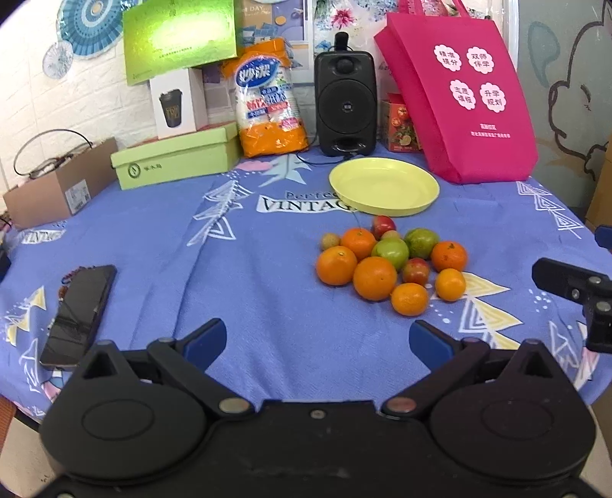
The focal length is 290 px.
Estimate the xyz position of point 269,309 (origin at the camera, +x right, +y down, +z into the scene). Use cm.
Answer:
(-4.3, 5.2, 26.4)

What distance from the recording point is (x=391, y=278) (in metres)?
0.258

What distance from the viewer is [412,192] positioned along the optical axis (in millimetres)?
436

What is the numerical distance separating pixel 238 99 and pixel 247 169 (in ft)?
0.539

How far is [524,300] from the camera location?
0.237 m

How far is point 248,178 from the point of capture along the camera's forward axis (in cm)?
49.4

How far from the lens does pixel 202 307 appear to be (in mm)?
266

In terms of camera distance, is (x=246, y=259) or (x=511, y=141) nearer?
(x=246, y=259)

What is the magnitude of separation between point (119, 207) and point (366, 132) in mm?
513

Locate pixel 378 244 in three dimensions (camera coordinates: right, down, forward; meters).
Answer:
(0.067, -0.010, 0.293)

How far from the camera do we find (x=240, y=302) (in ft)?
0.885

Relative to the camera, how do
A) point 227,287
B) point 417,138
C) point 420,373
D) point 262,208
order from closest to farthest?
1. point 420,373
2. point 227,287
3. point 262,208
4. point 417,138

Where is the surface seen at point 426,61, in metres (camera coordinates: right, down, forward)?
(0.218, -0.376, 0.435)

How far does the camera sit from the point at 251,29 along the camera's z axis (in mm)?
480

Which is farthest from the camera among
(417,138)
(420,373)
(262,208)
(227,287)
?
(417,138)

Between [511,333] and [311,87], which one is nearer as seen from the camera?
[511,333]

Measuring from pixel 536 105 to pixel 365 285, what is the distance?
2.783 ft

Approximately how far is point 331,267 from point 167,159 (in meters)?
0.435

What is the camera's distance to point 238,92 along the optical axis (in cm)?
51.4

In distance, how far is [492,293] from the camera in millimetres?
254

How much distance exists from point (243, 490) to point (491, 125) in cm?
64.2

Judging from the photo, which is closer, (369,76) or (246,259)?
(246,259)

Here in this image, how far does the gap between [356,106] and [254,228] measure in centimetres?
32.5
